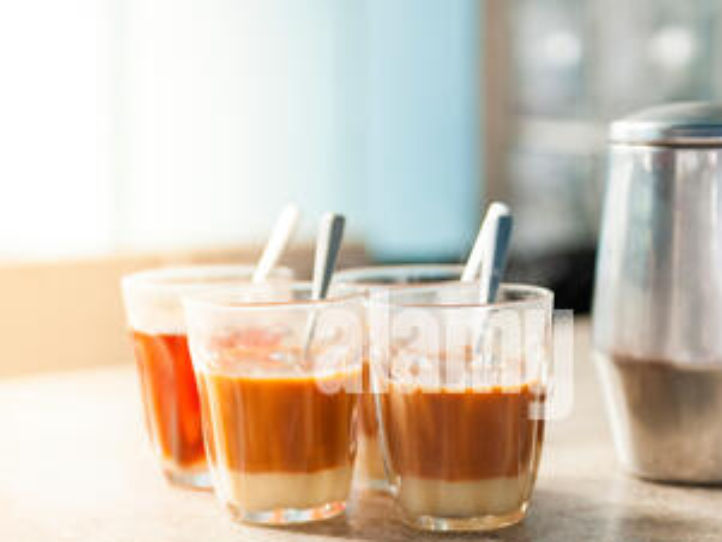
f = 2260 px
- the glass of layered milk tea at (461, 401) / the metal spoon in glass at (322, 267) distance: 7.6 cm.
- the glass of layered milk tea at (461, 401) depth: 78.7 cm.
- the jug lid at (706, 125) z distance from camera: 84.9 cm.
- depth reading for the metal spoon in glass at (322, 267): 81.7 cm.
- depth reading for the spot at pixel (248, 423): 79.9 cm.
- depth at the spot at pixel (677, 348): 85.4 cm.
